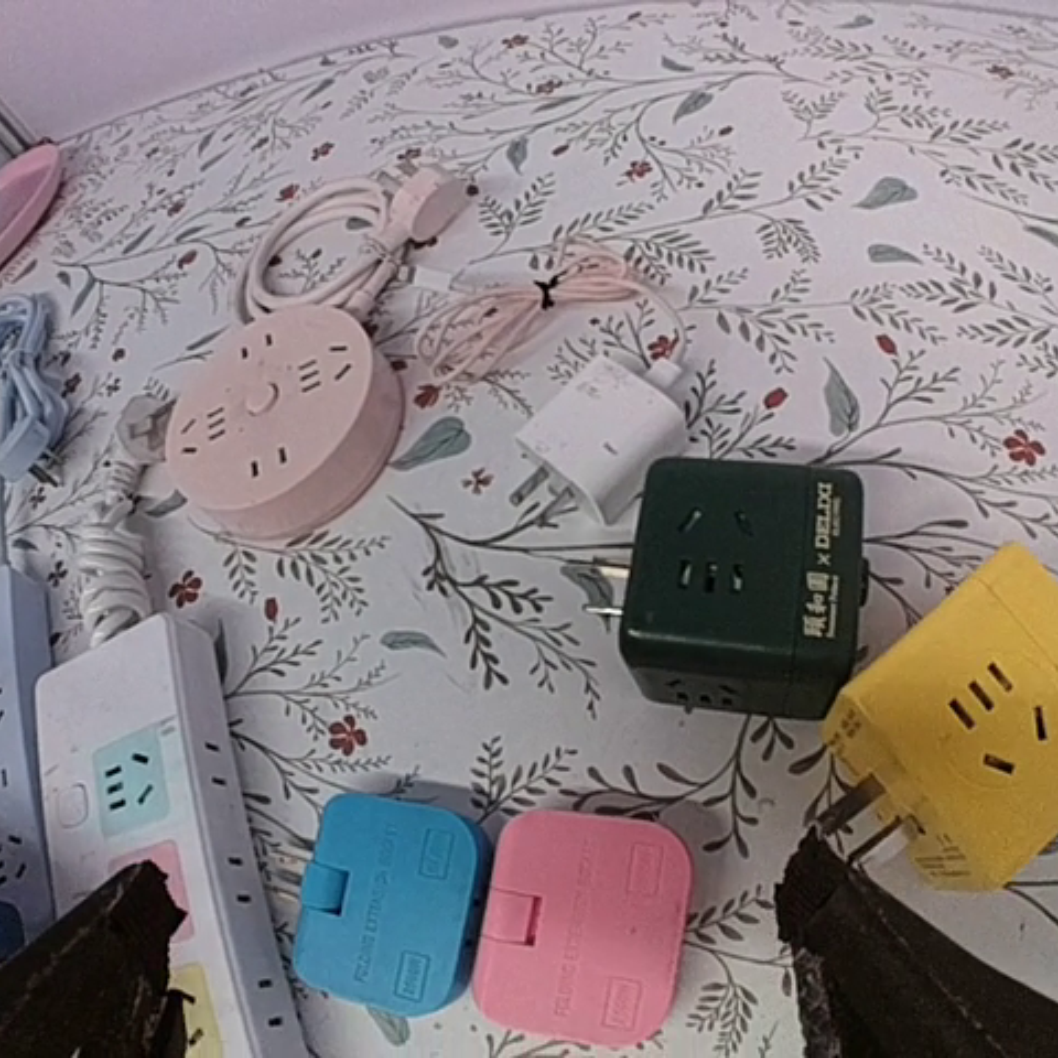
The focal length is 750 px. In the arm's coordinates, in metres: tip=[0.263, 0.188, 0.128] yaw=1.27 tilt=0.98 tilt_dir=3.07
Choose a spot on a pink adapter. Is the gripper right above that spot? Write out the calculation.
Pink adapter: at (589, 891)
Where the gripper would land: (608, 899)
Error right in the picture ≈ -0.005 m
Error up in the picture ≈ 0.003 m
Picture right, in the arm's axes = (cos(yaw), sin(yaw)) = (cos(1.27), sin(1.27)) = (0.296, 0.955)
Picture up, in the arm's axes = (-sin(yaw), cos(yaw)) = (-0.955, 0.296)
Move = error right × picture right + error up × picture up = -0.005 × (0.296, 0.955) + 0.003 × (-0.955, 0.296) = (-0.004, -0.004) m
New position = tip + move = (0.263, 0.188) + (-0.004, -0.004) = (0.259, 0.184) m
Length of the move = √((-0.004)² + (-0.004)²) = 0.006 m
Lined up (within 0.02 m)? 0.006 < 0.02, so yes
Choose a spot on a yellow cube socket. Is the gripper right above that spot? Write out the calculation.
Yellow cube socket: at (990, 721)
Where the gripper would land: (608, 899)
Error right in the picture ≈ 0.095 m
Error up in the picture ≈ 0.024 m
Picture right, in the arm's axes = (cos(yaw), sin(yaw)) = (cos(1.27), sin(1.27)) = (0.296, 0.955)
Picture up, in the arm's axes = (-sin(yaw), cos(yaw)) = (-0.955, 0.296)
Move = error right × picture right + error up × picture up = 0.095 × (0.296, 0.955) + 0.024 × (-0.955, 0.296) = (0.005, 0.098) m
New position = tip + move = (0.263, 0.188) + (0.005, 0.098) = (0.268, 0.286) m
Length of the move = √(0.005² + 0.098²) = 0.098 m
Lined up (within 0.02 m)? 0.098 ≥ 0.02, so no
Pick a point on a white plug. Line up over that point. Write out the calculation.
White plug: at (594, 439)
Where the gripper would land: (608, 899)
Error right in the picture ≈ 0.009 m
Error up in the picture ≈ 0.136 m
Picture right, in the arm's axes = (cos(yaw), sin(yaw)) = (cos(1.27), sin(1.27)) = (0.296, 0.955)
Picture up, in the arm's axes = (-sin(yaw), cos(yaw)) = (-0.955, 0.296)
Move = error right × picture right + error up × picture up = 0.009 × (0.296, 0.955) + 0.136 × (-0.955, 0.296) = (-0.127, 0.049) m
New position = tip + move = (0.263, 0.188) + (-0.127, 0.049) = (0.136, 0.237) m
Length of the move = √((-0.127)² + 0.049²) = 0.136 m
Lined up before the move (within 0.02 m)? 0.136 ≥ 0.02, so no
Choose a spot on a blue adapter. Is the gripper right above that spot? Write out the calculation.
Blue adapter: at (400, 871)
Where the gripper would land: (608, 899)
Error right in the picture ≈ -0.060 m
Error up in the picture ≈ 0.011 m
Picture right, in the arm's axes = (cos(yaw), sin(yaw)) = (cos(1.27), sin(1.27)) = (0.296, 0.955)
Picture up, in the arm's axes = (-sin(yaw), cos(yaw)) = (-0.955, 0.296)
Move = error right × picture right + error up × picture up = -0.060 × (0.296, 0.955) + 0.011 × (-0.955, 0.296) = (-0.028, -0.054) m
New position = tip + move = (0.263, 0.188) + (-0.028, -0.054) = (0.235, 0.134) m
Length of the move = √((-0.028)² + (-0.054)²) = 0.061 m
Lined up (within 0.02 m)? 0.061 ≥ 0.02, so no
